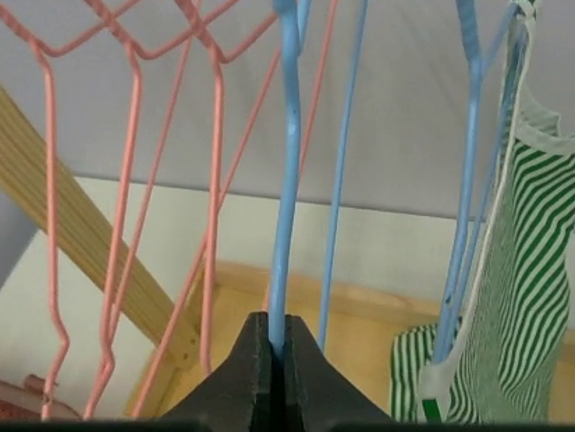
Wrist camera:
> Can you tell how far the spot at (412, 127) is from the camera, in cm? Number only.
62.5
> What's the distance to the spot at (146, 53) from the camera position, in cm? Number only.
60.6
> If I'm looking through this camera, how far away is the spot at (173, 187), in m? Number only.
0.885
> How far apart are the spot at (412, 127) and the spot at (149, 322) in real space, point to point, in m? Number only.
0.364
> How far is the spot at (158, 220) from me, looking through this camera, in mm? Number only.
850
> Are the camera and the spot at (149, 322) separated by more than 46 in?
no
